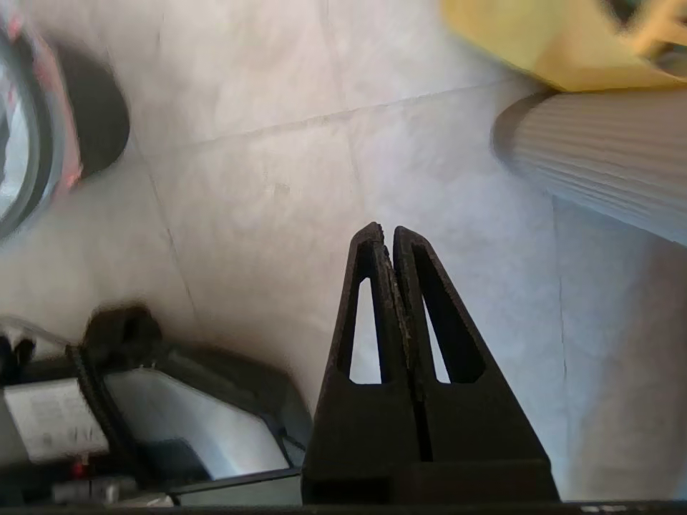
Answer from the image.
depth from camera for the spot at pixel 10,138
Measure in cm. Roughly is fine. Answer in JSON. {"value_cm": 42}
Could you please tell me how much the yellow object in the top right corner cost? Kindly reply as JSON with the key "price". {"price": "cannot be determined from the photo"}
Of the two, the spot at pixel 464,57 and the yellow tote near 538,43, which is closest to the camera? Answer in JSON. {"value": "yellow tote near 538,43"}
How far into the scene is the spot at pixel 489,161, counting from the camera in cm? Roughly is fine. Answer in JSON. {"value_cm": 70}
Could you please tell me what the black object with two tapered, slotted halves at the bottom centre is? It appears to be the robot's or hand-held tool's gripper, with its two fingers close together.
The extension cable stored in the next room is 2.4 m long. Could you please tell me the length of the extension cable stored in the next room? The extension cable is 2.4 m long.
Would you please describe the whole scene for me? The photo looks down at a pale tiled floor with thin lines between the tiles. Around the edges are a blurry round grey item, a yellow item, a ribbed pale cylindrical shape and some dark equipment with a white label. A black two-fingered gripper points into the middle of the view.
